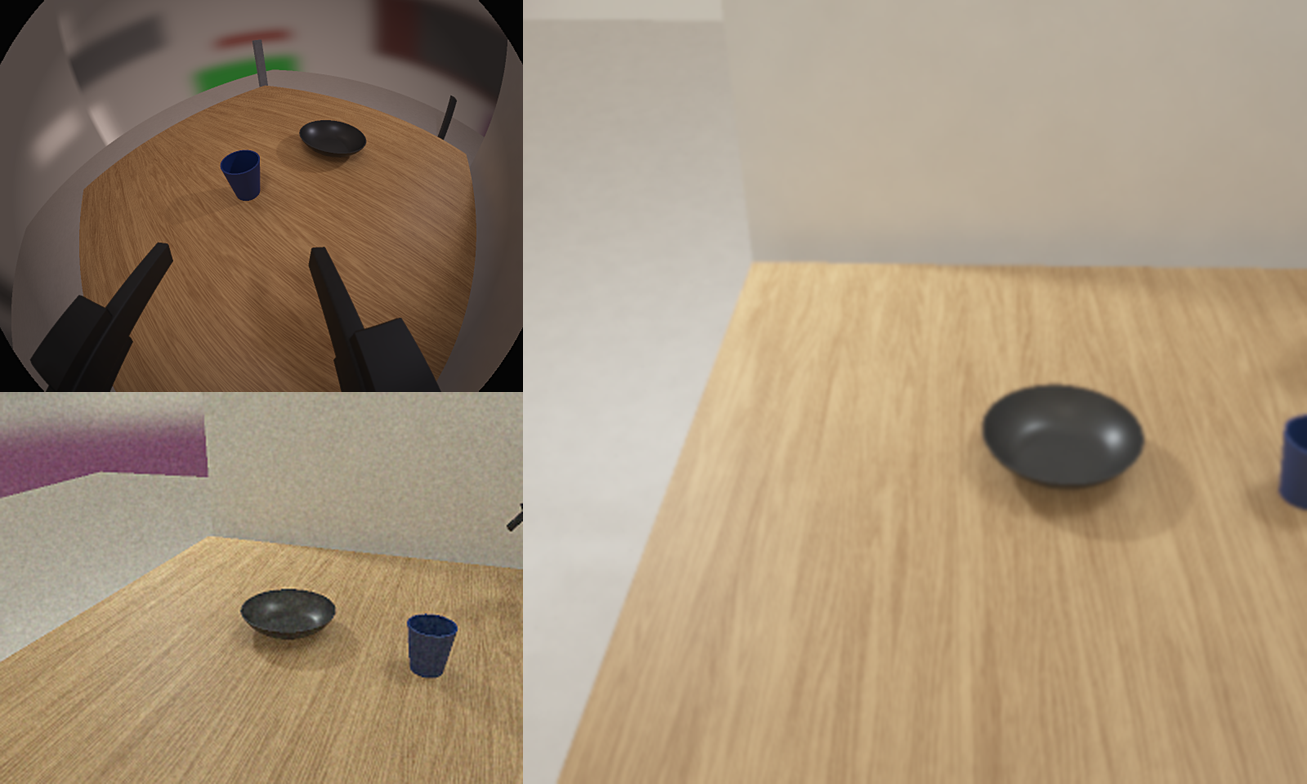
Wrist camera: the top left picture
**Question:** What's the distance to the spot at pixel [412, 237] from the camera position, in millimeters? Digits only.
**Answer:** 250

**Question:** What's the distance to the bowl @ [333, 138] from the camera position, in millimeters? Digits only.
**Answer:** 479

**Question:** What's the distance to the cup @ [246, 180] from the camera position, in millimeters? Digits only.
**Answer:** 315

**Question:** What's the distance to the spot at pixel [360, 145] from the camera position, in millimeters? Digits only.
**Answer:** 410

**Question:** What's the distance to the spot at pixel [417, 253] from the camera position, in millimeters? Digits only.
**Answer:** 227

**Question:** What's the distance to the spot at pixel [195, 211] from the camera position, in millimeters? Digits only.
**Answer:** 365

